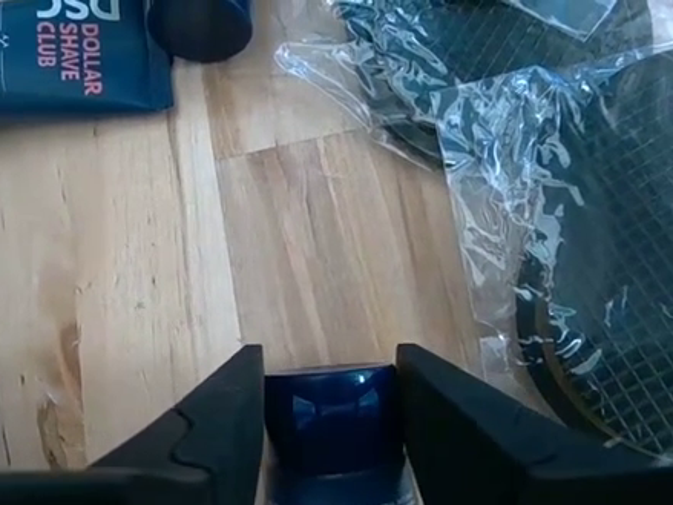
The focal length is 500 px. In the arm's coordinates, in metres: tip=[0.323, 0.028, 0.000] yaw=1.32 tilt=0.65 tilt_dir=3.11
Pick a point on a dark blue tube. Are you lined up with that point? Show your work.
Dark blue tube: at (330, 447)
Going straight down, the gripper lands at: (339, 360)
Gap right in the picture ~ -0.001 m
Gap up in the picture ~ -0.017 m
Picture right, in the arm's axes = (cos(yaw), sin(yaw)) = (cos(1.32), sin(1.32)) = (0.248, 0.969)
Picture up, in the arm's axes = (-sin(yaw), cos(yaw)) = (-0.969, 0.248)
Move = gap right * picture right + gap up * picture up = -0.001 * (0.248, 0.969) + (-0.017) * (-0.969, 0.248) = (0.016, -0.005) m
Goal = tip + move = (0.323, 0.028) + (0.016, -0.005) = (0.339, 0.023) m
Distance to move = sqrt(0.016**2 + (-0.005)**2) = 0.017 m
Lined up (within 0.02 m)? 0.017 < 0.02, so yes
